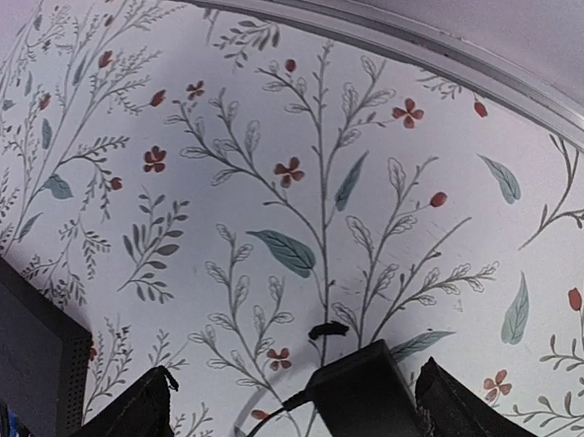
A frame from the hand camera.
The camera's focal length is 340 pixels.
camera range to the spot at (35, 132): 21.6 centimeters
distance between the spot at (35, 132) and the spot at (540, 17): 35.1 centimeters
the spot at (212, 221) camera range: 16.3 centimeters
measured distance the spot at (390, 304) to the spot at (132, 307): 13.6 centimeters
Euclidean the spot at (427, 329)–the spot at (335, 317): 4.1 centimeters
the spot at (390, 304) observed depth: 13.8 centimeters
